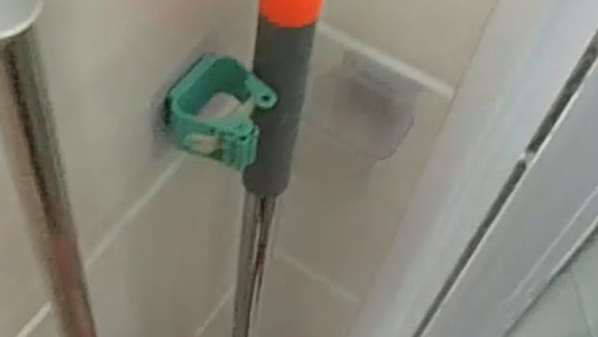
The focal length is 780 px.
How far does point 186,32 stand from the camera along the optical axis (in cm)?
37.9

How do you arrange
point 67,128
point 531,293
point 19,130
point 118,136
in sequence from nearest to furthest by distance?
point 19,130, point 67,128, point 118,136, point 531,293

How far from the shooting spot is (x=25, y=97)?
0.236 metres

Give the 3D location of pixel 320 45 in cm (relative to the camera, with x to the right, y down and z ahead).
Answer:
(1.4, -8.4, 53.9)

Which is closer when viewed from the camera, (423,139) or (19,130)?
(19,130)

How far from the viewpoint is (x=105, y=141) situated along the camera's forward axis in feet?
1.169

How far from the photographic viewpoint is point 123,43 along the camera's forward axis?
33.2 centimetres

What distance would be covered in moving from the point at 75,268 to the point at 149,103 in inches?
3.62

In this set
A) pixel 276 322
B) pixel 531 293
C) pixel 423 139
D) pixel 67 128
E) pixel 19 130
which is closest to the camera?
pixel 19 130

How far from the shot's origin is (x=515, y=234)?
75.4 cm

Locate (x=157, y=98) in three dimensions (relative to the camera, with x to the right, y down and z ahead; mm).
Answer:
(-71, -35, 382)

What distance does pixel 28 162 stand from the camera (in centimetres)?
25.9

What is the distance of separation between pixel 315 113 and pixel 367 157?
1.88 inches

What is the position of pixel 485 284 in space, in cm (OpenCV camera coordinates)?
(18.8, 11.8, 82.4)

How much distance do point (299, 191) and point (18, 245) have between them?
0.996 feet

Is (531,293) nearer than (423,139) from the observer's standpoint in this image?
No

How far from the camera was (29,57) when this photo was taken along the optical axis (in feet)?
0.746

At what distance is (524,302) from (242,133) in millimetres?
416

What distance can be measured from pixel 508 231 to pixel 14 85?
0.609m

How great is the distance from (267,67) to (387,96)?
14.7 cm

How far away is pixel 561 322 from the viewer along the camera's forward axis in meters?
0.641

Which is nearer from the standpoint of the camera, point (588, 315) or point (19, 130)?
point (19, 130)

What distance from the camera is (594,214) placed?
0.582 m
